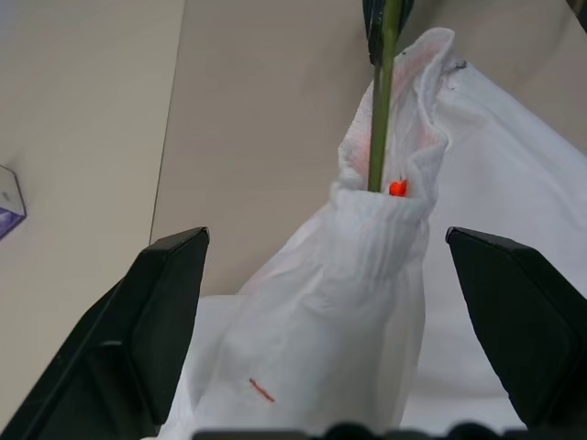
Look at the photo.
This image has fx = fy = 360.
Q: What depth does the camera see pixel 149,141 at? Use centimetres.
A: The camera is 37.2 cm from pixel 149,141.
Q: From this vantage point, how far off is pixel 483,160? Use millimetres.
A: Looks like 235 mm.
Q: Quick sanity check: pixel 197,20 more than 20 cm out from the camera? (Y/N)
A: Y.
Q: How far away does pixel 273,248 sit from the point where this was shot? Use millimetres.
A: Looks like 258 mm.
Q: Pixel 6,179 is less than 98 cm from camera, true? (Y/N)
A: Y.
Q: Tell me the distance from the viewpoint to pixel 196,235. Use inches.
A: The camera is 3.8 in from pixel 196,235.
